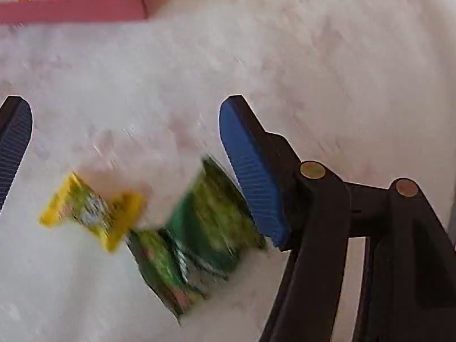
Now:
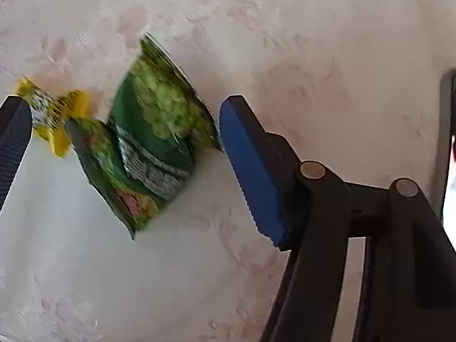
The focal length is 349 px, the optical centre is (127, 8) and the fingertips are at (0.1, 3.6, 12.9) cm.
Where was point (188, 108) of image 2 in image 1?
[243, 223]
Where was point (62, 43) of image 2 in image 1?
[109, 134]
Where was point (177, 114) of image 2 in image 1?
[232, 229]
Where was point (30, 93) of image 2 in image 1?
[83, 195]
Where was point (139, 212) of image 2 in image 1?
[186, 302]
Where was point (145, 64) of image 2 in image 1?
[206, 184]
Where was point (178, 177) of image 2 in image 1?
[226, 278]
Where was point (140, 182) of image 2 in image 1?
[194, 286]
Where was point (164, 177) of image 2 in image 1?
[215, 279]
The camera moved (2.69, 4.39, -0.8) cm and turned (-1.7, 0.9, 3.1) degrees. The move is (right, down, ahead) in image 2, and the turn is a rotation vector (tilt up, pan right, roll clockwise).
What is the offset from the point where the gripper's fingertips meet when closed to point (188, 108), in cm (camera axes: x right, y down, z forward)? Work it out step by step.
Match in image 1: (243, 223)
Lens distortion: too large to triangulate
Depth ≈ 13.0 cm
Right of the camera ≈ 2.4 cm
Down from the camera ≈ 3.9 cm
From the fingertips = (right, down, depth) − fingertips = (2.4, 3.9, 13.0) − (0.1, 3.6, 12.9) = (2.3, 0.3, 0.1) cm
Is that point where the fingertips would close? maybe
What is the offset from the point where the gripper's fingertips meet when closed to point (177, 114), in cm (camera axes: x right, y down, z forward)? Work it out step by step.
Match in image 1: (232, 229)
Lens distortion: too large to triangulate
Depth ≈ 12.8 cm
Right of the camera = (x − centre x) × depth ÷ focal length = (177 − 127) × 12.8 ÷ 349 = 1.8 cm
Down from the camera = (y − centre y) × depth ÷ focal length = (114 − 8) × 12.8 ÷ 349 = 3.9 cm
From the fingertips = (right, down, depth) − fingertips = (1.8, 3.9, 12.8) − (0.1, 3.6, 12.9) = (1.7, 0.3, -0.1) cm
Is that point where the fingertips would close? yes
